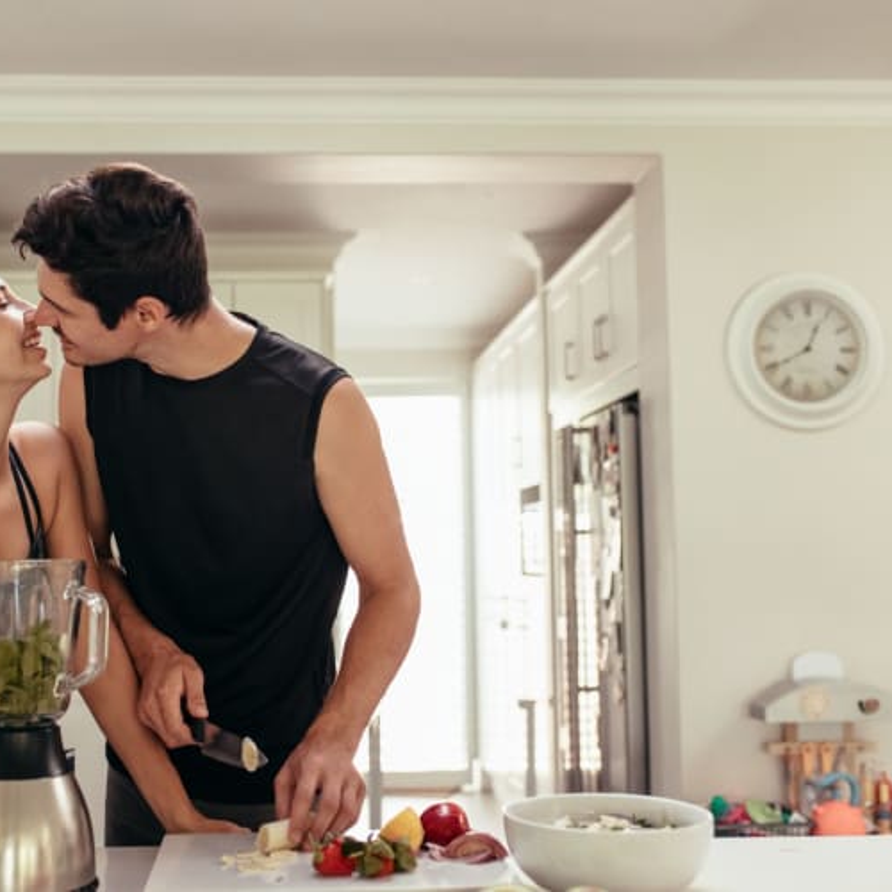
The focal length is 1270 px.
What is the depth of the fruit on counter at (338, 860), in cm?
118.8
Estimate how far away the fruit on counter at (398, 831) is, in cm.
124.5
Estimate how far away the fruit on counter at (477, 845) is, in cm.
124.9
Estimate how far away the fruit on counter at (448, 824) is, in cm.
128.3
